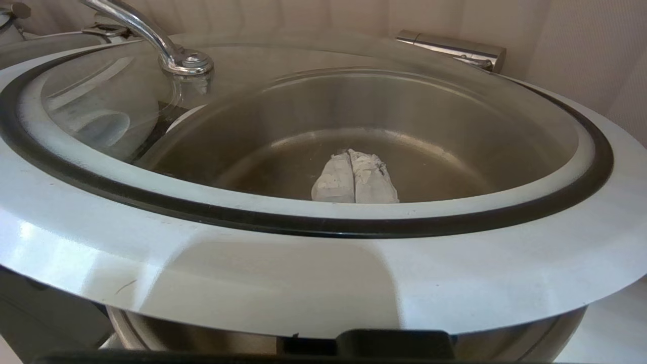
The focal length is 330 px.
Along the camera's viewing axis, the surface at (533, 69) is 31 cm out.
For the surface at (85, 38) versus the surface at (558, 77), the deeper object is the surface at (85, 38).
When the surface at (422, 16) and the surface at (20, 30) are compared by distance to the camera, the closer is the surface at (422, 16).
